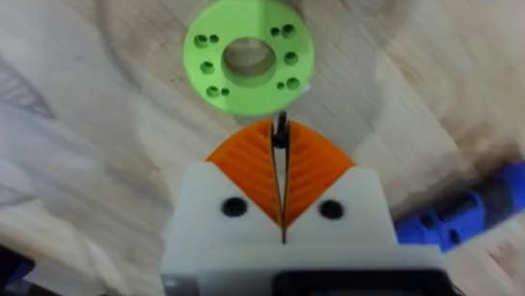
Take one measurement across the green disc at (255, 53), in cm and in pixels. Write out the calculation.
True size ≈ 8.7 cm
Endpoints: (183, 53), (313, 53)
Size in pixels = 313 - 183 = 130 px
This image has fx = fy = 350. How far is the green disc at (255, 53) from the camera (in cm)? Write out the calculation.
Depth = focal length × true size / size in pixels = 350 × 8.7 / 130 = 23.4 cm
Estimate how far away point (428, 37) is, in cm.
25.6
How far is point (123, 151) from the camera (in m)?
0.30
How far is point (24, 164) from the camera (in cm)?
30.7
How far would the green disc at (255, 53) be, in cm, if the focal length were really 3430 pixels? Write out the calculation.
Depth = focal length × true size / size in pixels = 3430 × 8.7 / 130 = 229.5 cm
